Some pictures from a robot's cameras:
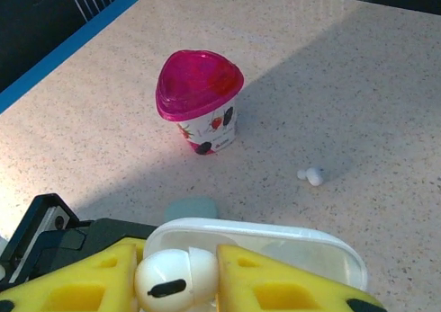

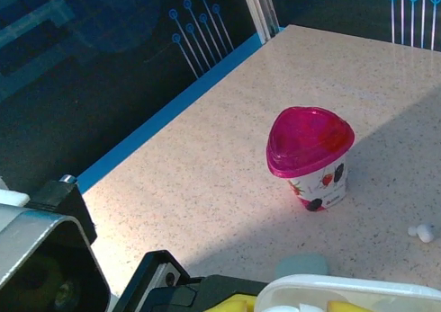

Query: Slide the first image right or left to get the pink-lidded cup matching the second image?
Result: right
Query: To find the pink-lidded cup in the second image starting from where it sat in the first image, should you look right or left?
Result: right
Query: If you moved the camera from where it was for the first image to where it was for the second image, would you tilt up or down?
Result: up
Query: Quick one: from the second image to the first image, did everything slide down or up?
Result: up
